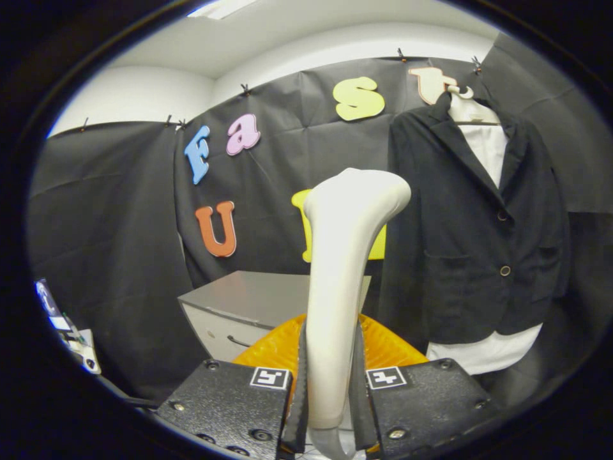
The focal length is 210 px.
Less than 100mm from the camera: is that where the white shirt located at column 489, row 150 is? no
I need the depth offset of the spot at pixel column 267, row 108 relative to the dark jacket located at column 474, row 236, please. Give it in millimeters. Digits only. 452
I want to know how far the garment steamer located at column 343, row 268 is from the camera. Give it in millimeters. Digits only. 120
The spot at pixel column 323, row 296 is how far from the camera in millimeters? Digits only. 116
How far off is the spot at pixel column 391, row 309 from whoever took this picture in millimeters? Digits only. 432
What's the distance from my viewpoint to the grey cabinet located at column 238, row 310 in millimeters? Digits only. 435
Which is nearer to us in this shot, the spot at pixel column 415, row 168 or the spot at pixel column 269, row 243? spot at pixel column 415, row 168
If I'm looking through this camera, how far away is the spot at pixel column 232, row 319 in millimeters? Digits only. 406
